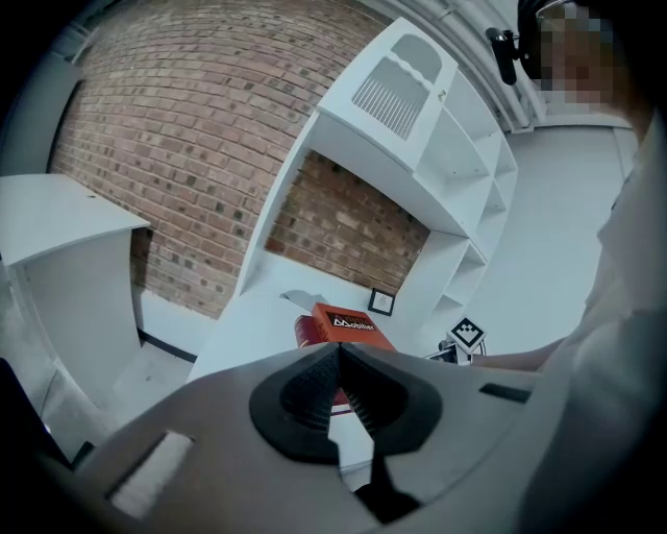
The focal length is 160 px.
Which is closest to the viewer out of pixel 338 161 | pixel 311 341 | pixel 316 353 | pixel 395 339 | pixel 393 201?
pixel 316 353

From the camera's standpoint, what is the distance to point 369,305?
748mm

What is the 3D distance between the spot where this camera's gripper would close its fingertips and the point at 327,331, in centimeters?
21.5

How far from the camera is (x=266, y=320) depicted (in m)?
0.35

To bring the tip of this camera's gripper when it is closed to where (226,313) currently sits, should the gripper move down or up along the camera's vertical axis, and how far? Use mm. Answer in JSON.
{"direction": "down", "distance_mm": 54}

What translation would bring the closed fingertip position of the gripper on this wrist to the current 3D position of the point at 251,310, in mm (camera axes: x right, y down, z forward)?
(-222, 59, 250)

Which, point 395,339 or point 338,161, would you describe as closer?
point 338,161

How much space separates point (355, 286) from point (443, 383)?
69.0cm

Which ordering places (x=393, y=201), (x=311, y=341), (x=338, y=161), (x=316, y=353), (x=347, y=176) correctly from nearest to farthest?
(x=316, y=353)
(x=311, y=341)
(x=338, y=161)
(x=347, y=176)
(x=393, y=201)

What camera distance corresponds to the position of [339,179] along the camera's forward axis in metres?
0.63

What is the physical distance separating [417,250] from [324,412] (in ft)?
3.08

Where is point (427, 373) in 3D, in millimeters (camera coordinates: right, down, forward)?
(43, 51, 60)

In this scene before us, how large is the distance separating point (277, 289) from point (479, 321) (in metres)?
1.19

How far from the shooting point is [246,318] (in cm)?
32.5

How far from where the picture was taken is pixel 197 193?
494mm

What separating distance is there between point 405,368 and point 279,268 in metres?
0.60

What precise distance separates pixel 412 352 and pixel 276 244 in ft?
2.33

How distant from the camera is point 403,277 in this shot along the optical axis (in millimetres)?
904

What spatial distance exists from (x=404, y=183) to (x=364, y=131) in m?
0.22

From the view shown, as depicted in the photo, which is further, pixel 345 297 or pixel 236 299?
pixel 345 297

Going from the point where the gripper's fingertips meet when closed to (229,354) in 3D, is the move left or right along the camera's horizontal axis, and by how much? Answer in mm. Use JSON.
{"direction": "left", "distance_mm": 197}

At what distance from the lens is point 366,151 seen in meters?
0.38

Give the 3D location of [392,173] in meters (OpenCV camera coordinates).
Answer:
(0.172, -0.287, 0.436)

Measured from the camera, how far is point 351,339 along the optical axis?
1.012ft

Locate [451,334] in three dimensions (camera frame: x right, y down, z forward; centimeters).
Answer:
(22.3, 13.4, 25.3)

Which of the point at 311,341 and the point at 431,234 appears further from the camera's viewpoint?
the point at 431,234

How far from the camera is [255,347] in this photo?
0.883 ft
